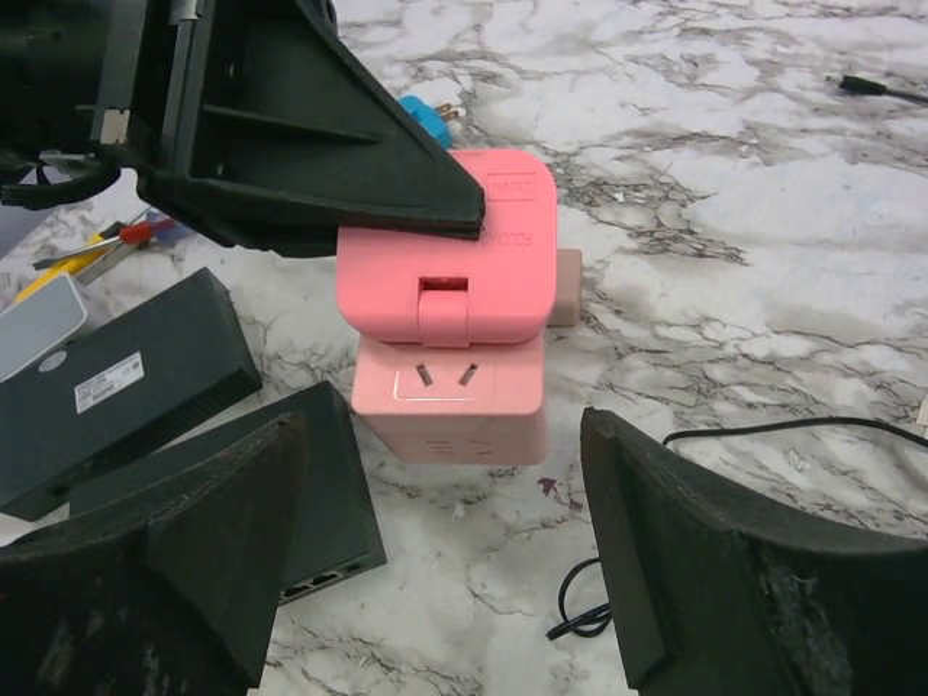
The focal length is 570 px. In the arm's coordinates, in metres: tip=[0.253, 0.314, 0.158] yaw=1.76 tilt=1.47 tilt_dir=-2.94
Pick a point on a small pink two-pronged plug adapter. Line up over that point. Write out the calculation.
Small pink two-pronged plug adapter: pixel (450, 315)
Where the gripper would land: (527, 563)
Gap right in the picture ≈ 0.002 m
Gap up in the picture ≈ 0.032 m
Picture right, in the arm's axes = (cos(yaw), sin(yaw)) = (cos(1.76), sin(1.76)) = (-0.188, 0.982)
Picture up, in the arm's axes = (-sin(yaw), cos(yaw)) = (-0.982, -0.188)
Move = gap right * picture right + gap up * picture up = 0.002 * (-0.188, 0.982) + 0.032 * (-0.982, -0.188) = (-0.032, -0.004) m
Target = tip + move = (0.253, 0.314) + (-0.032, -0.004) = (0.221, 0.310) m
Distance to move = sqrt((-0.032)^2 + (-0.004)^2) = 0.032 m
Lined up already (within 0.02 m)? 0.032 >= 0.02, so no
